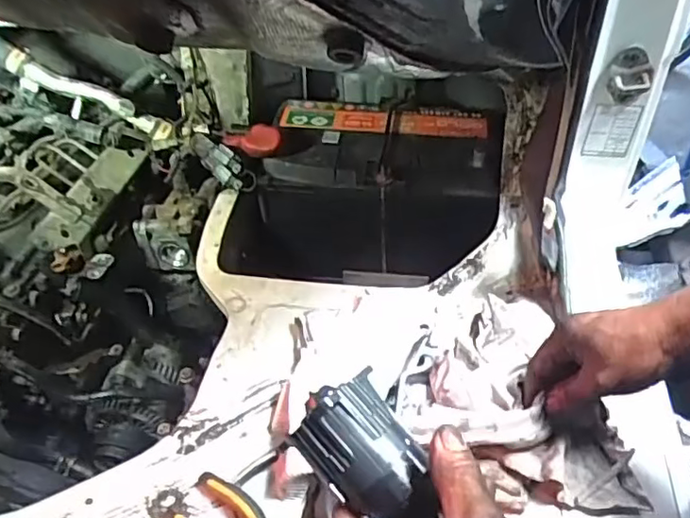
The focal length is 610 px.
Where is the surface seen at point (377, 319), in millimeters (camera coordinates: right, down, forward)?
(33, 62, 618)

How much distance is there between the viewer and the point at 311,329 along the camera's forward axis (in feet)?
2.052

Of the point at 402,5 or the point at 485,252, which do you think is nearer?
the point at 402,5

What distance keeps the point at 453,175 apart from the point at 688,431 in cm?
104.1

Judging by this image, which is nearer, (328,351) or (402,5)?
(402,5)

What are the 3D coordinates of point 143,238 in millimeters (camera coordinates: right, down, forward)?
(-282, -29, 874)

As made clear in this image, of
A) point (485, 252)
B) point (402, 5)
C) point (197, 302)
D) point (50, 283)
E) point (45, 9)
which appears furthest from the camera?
point (197, 302)

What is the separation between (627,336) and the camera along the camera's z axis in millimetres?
431

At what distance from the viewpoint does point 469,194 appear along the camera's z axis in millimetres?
726

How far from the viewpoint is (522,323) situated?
1.920 feet

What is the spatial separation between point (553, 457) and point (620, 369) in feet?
0.304

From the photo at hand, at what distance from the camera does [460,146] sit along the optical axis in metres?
0.755

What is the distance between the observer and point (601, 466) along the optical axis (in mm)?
482

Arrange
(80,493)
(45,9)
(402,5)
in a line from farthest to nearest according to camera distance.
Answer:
(80,493) > (45,9) > (402,5)

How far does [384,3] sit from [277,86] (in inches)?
20.71

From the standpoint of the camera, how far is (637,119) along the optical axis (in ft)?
2.037

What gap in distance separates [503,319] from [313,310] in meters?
0.202

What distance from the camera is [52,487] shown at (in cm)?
65.5

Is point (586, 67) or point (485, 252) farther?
point (485, 252)

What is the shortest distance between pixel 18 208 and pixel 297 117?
0.381m

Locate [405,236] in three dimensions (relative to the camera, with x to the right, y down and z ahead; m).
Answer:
(0.079, -0.029, 0.786)

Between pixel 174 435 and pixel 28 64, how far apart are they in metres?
0.590

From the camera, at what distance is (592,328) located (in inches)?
17.76
